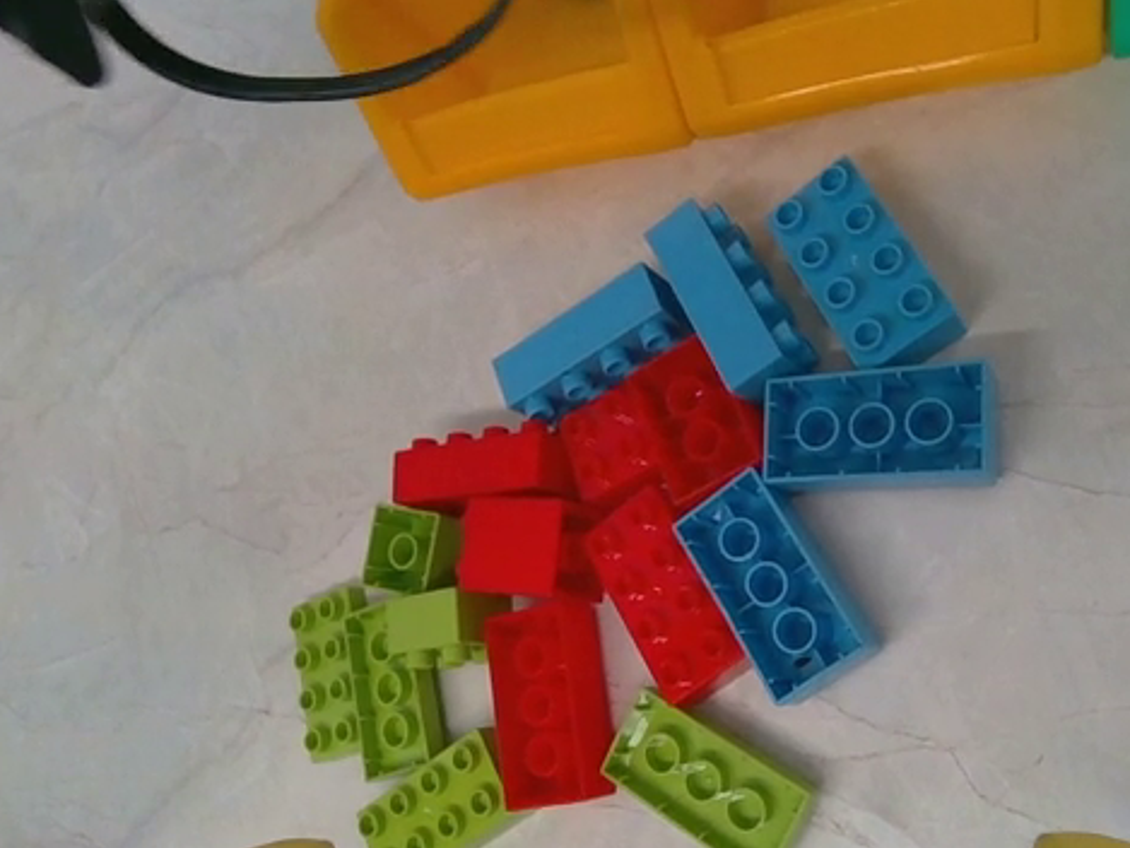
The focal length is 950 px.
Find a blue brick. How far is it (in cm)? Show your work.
Position in the image: (873, 285)
Edge pixels: (805, 189), (921, 360)
Size in pixels = √((921 - 805)² + (360 - 189)²) = 207 px
Physical size ≈ 6.5 cm
Distance = focal length · physical size / size in pixels = 950 · 6.5 / 207 = 29.8 cm
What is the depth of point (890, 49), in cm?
26.9
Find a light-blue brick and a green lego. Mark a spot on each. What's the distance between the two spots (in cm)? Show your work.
Light-blue brick: at (878, 427), depth ≈ 27.4 cm
Green lego: at (711, 788), depth ≈ 29.0 cm
Offset in the image plane ≈ 11.9 cm
Depth offset = 29.0 - 27.4 = 1.6 cm
Total distance = √(offset in the image plane² + depth offset²) = √(11.9² + 1.6²) = 12.0 cm
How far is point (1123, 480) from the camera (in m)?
0.255
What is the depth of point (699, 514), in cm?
28.7
